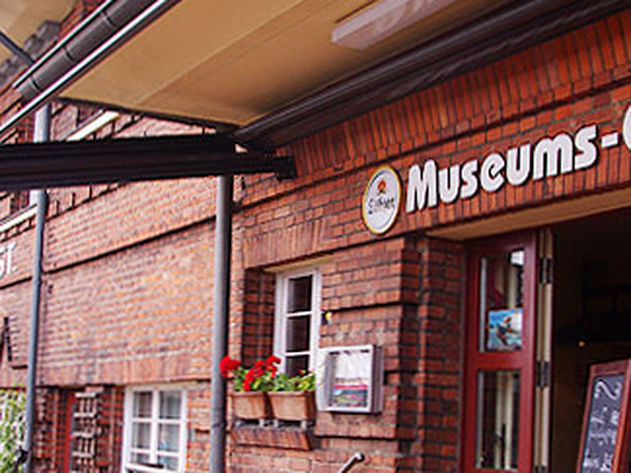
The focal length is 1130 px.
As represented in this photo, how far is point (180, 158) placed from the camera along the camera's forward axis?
27.2 ft

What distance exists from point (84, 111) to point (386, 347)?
685 cm

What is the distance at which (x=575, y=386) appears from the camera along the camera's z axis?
1051cm

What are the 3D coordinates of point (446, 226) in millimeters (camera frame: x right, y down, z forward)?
(803, -56, 6967)

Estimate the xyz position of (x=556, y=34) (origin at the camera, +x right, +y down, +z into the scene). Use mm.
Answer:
(1221, -1025, 5866)

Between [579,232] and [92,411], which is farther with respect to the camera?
[92,411]

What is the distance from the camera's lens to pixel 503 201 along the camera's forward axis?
6.39 m

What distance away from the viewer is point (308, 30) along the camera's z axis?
6687mm

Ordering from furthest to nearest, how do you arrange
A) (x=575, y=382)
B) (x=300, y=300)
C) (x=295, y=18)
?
(x=575, y=382)
(x=300, y=300)
(x=295, y=18)

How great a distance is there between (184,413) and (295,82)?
12.3ft

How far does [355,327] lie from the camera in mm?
7535

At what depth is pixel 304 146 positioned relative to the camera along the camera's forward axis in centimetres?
824

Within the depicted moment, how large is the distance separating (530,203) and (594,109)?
63 cm

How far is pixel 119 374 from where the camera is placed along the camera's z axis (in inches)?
435

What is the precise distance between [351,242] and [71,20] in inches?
268

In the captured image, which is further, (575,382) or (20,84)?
(575,382)

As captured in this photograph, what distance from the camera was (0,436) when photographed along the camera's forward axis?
1429cm

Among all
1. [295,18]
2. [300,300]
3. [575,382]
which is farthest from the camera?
[575,382]

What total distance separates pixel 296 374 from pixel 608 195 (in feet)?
11.7

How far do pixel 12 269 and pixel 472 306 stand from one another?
8.98 metres

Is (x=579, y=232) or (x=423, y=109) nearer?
(x=423, y=109)

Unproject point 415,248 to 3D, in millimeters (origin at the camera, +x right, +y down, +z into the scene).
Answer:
(639, 78, 7247)

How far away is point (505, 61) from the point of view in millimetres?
6374
